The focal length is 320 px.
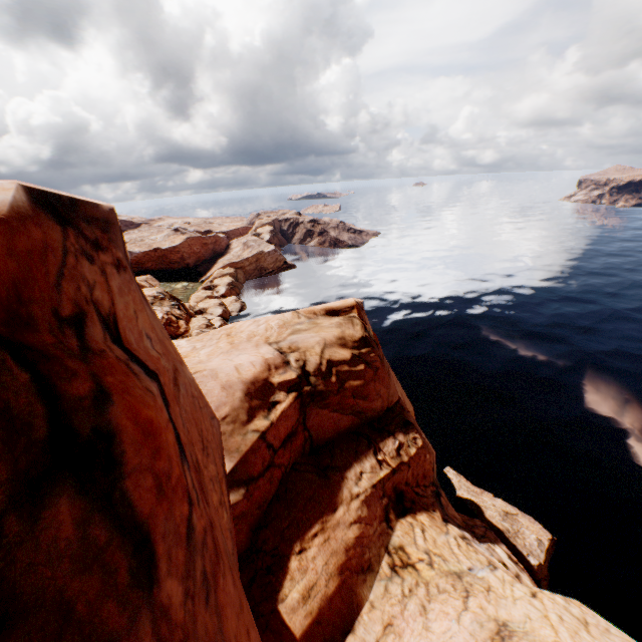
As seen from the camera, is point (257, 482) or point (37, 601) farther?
point (257, 482)

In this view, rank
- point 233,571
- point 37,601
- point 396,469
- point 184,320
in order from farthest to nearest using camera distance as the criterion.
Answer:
point 184,320 > point 396,469 > point 233,571 > point 37,601

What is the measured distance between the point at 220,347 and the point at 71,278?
1488cm

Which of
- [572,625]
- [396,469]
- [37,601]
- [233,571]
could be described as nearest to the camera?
[37,601]

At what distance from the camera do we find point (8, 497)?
1709mm

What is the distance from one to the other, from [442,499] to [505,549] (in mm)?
4270

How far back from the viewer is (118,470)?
2357 mm

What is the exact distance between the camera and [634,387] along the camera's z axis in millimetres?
40812

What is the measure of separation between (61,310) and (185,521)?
224 cm

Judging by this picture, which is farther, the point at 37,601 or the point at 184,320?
the point at 184,320

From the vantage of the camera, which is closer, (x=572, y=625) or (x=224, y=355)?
(x=572, y=625)

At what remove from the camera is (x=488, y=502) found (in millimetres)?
27969

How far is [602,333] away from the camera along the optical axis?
173 ft

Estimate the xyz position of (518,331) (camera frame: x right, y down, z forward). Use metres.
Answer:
(33.85, 1.81, 55.12)

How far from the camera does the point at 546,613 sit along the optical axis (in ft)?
34.1

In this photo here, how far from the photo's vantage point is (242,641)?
11.4ft

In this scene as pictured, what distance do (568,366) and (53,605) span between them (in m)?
57.3

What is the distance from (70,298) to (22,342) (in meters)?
1.02

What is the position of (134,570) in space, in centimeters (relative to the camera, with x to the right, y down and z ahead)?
(-121, 162, 208)

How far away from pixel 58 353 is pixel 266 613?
1131 cm

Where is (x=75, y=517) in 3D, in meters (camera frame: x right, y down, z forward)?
(-1.48, 1.19, 1.94)

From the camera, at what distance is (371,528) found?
522 inches

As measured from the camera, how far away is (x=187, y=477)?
342cm
